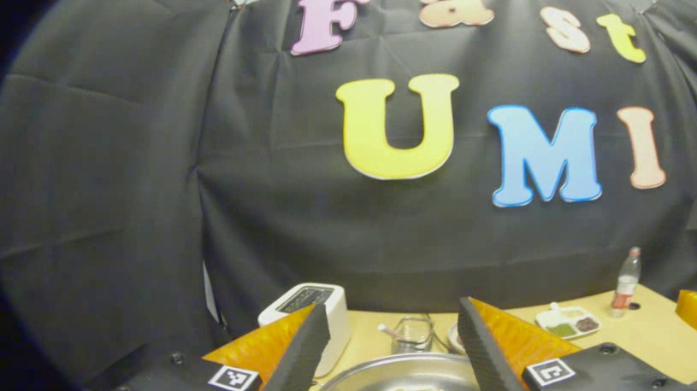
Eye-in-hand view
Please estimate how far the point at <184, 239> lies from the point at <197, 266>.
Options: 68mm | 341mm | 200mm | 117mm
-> 117mm
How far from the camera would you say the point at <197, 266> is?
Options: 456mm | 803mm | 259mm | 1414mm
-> 803mm
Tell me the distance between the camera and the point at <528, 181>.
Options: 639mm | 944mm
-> 639mm
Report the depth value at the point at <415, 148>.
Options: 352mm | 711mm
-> 711mm
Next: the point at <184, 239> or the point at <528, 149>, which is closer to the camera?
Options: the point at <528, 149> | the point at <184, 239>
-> the point at <528, 149>
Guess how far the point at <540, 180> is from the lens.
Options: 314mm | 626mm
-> 626mm
